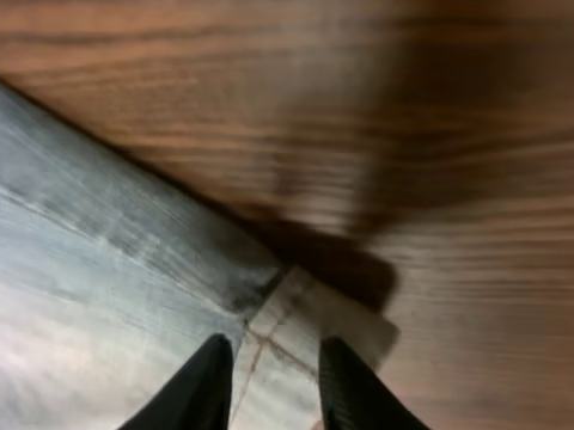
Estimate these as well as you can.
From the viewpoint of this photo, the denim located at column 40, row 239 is 134 mm away.
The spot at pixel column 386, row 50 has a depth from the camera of 83 mm.
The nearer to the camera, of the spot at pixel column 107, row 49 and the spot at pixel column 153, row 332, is the spot at pixel column 107, row 49.
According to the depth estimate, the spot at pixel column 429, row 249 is 107 mm from the camera.
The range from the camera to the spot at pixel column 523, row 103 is 83 mm.
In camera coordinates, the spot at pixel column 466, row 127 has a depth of 88 mm.
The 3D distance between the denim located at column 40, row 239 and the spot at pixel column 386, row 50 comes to 128 mm.
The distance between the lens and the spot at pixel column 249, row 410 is 131 mm.
